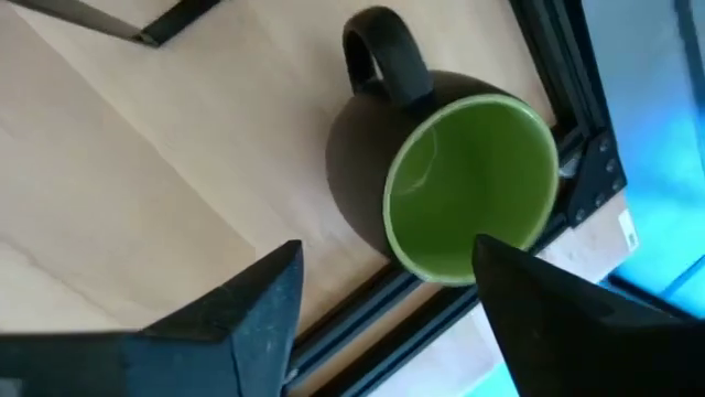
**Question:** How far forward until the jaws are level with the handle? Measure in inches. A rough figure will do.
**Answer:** Around 2 in

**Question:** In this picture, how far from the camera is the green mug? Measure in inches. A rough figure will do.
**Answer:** Around 8 in

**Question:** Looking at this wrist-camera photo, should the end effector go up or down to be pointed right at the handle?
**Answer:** Up

